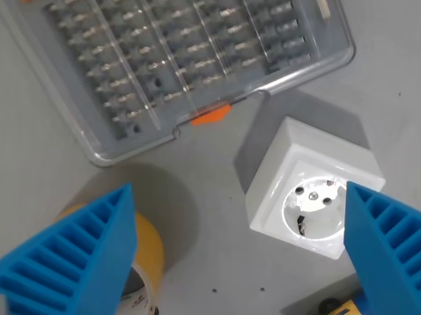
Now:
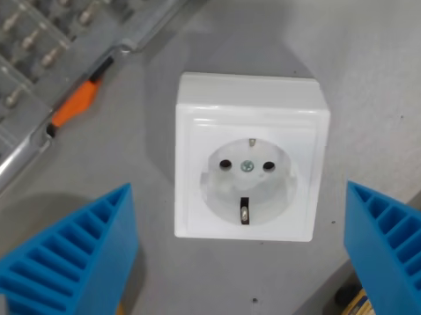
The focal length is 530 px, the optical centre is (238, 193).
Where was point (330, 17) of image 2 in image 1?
[397, 115]
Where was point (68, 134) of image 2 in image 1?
[187, 129]
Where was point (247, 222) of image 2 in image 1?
[303, 234]
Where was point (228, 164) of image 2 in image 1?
[300, 191]
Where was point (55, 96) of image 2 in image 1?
[200, 105]
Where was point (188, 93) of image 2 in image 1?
[296, 136]
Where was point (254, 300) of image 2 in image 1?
[262, 289]
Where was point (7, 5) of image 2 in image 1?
[198, 36]
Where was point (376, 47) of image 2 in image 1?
[417, 144]
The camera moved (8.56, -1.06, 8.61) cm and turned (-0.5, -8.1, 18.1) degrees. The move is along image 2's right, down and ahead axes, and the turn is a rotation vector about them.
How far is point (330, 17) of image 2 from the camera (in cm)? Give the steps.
In image 1: (397, 115)
Lens distortion: small
Corrected for the turn = (397, 115) rotated by (0.5, 8.1, -18.1) degrees = (446, 46)
Shift in x = 446 - 330 = 116 px
Pixels from centre = 446 - 238 = 208 px
Depth = (focal length * move right - pixels from centre * move ahead) / shift = (530 * 8.56 - 208 * 8.61) / 116 = (4536.8 - 1790.88) / 116 = 2745.92 / 116 = 23.7 cm
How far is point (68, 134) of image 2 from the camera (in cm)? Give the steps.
In image 1: (187, 129)
Lens distortion: small
Corrected for the turn = (187, 129) rotated by (0.5, 8.1, -18.1) degrees = (243, 132)
Shift in x = 243 - 68 = 175 px
Pixels from centre = 243 - 238 = 5 px
Depth = (focal length * move right - pixels from centre * move ahead) / shift = (530 * 8.56 - 5 * 8.61) / 175 = (4536.8 - 43.05) / 175 = 4493.75 / 175 = 25.7 cm
